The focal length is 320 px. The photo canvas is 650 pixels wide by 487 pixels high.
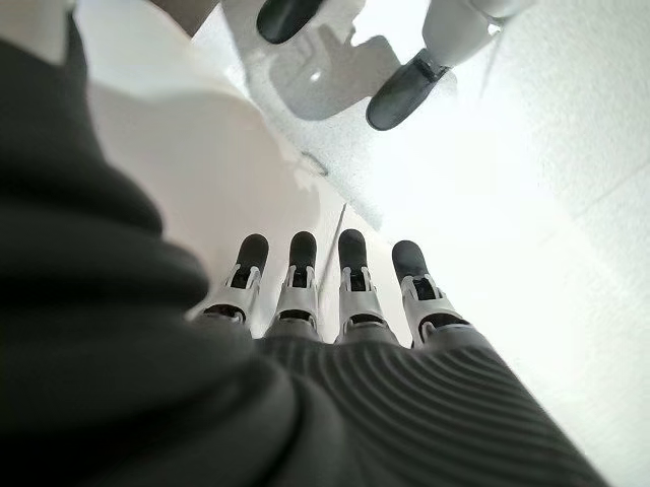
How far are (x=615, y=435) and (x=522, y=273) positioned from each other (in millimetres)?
345

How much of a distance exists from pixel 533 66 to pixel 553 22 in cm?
6.4

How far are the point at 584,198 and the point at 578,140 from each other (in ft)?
0.318

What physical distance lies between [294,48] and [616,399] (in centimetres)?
84.5

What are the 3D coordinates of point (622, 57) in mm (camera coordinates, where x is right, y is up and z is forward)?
(488, 255, 507)

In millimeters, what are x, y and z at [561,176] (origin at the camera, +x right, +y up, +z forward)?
(428, 80, 550)

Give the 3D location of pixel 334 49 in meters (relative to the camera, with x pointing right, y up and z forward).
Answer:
(0.053, 0.293, 0.547)

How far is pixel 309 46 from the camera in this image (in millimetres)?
551

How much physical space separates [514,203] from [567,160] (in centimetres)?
10.1

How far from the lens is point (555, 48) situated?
1.688 feet

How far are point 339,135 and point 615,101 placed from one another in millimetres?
430

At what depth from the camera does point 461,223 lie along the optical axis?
1.896 ft

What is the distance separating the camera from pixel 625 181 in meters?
0.542

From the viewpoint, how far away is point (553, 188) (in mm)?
555

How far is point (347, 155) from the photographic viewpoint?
57.5 cm

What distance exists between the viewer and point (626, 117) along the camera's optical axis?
0.523 m

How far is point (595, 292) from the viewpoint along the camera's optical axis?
1.903ft

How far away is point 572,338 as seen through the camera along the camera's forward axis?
0.595m
